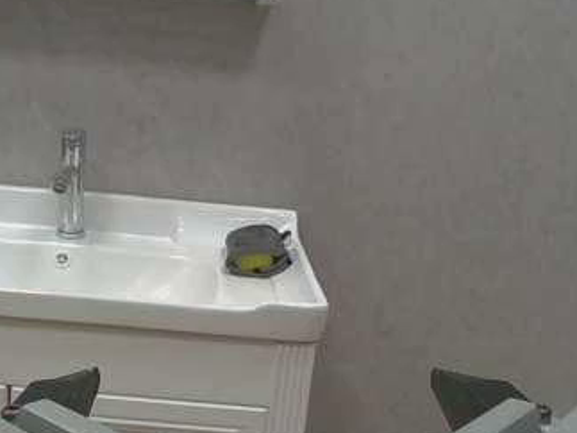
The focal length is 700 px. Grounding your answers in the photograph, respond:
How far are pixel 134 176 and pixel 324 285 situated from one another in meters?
0.416

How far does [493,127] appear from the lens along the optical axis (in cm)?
131.7

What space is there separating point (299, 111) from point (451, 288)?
0.453 m

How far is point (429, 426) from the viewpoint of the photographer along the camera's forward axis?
1423 millimetres

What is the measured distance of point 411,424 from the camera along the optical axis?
1.419 metres

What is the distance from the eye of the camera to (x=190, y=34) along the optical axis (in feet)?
4.041

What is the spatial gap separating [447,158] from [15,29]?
2.690 ft

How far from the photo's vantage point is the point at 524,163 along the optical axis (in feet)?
4.378

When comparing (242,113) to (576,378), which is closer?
(242,113)

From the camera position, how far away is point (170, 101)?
1.252 m

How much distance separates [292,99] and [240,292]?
1.388 ft

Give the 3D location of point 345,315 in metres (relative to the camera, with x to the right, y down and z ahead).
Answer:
(0.107, 0.193, 1.369)

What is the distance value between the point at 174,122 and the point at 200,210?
0.167 metres

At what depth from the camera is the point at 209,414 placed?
0.880 metres

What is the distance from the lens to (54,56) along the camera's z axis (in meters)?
1.215

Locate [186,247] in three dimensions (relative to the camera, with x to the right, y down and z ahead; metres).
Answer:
(-0.184, 0.055, 1.230)

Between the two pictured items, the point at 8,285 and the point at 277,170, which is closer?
the point at 8,285

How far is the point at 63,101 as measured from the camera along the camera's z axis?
1232mm

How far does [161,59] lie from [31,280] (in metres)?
0.450

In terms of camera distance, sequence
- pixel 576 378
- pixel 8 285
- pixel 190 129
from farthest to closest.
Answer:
pixel 576 378
pixel 190 129
pixel 8 285

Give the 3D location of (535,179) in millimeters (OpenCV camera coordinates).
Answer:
(458, -69, 1342)

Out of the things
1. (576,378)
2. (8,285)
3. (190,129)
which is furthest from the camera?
(576,378)

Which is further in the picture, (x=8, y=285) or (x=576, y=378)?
(x=576, y=378)
